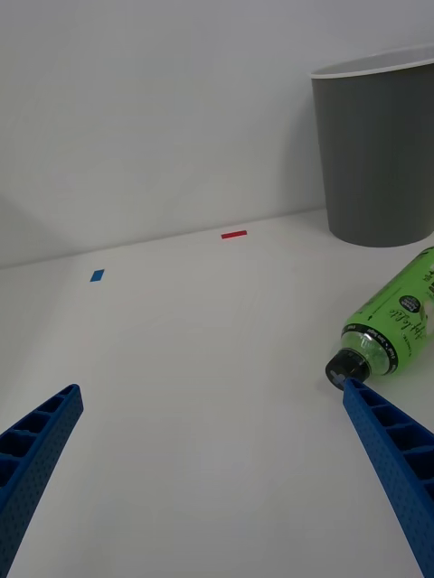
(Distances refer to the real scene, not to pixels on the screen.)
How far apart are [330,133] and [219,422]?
385mm

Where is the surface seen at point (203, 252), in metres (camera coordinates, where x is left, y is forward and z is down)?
(0.020, 0.607, -0.066)

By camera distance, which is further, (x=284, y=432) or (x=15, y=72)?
(x=15, y=72)

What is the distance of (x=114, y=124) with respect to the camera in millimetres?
568

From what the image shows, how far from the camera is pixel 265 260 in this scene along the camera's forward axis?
1.794 feet

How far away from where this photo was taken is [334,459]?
10.72 inches

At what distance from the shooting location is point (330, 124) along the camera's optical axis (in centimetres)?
45.4

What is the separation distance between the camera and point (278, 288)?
0.477 metres

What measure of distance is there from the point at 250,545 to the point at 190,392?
0.478 feet

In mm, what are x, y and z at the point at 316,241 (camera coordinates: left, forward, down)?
(-161, 565, -79)

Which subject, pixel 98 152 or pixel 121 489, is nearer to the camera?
pixel 121 489

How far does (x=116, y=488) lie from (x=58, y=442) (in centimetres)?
20.4

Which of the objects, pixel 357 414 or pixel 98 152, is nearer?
pixel 357 414

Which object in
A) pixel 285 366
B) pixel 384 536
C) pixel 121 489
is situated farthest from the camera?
pixel 285 366

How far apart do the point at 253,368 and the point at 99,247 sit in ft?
1.505

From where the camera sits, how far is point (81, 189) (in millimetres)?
630

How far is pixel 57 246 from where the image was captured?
2.279 feet

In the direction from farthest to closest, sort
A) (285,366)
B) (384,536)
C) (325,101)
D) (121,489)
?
(325,101) → (285,366) → (121,489) → (384,536)

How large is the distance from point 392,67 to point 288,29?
0.678ft

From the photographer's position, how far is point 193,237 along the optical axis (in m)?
0.661

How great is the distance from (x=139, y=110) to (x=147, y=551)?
1.859 feet

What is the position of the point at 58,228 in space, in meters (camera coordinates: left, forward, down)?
(0.299, 0.673, -0.120)

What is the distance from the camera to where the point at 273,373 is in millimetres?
354
